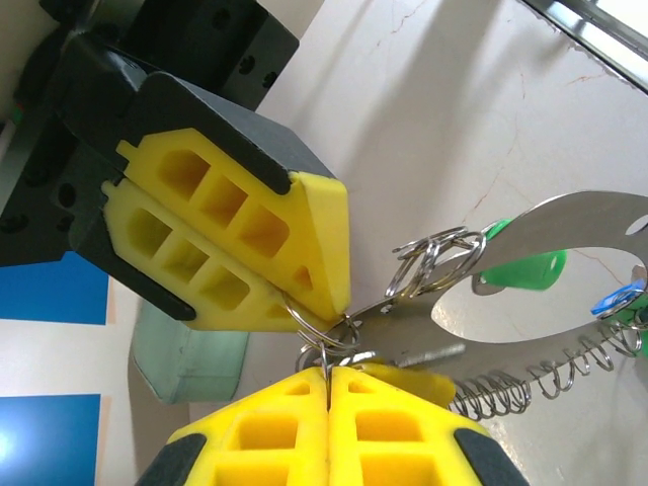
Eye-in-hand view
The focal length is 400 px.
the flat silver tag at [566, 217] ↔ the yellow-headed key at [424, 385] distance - 61 mm
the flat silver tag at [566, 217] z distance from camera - 106 mm
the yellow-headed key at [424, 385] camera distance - 115 mm
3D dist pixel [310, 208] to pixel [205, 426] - 49 mm
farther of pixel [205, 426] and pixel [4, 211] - pixel [4, 211]
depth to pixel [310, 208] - 91 mm
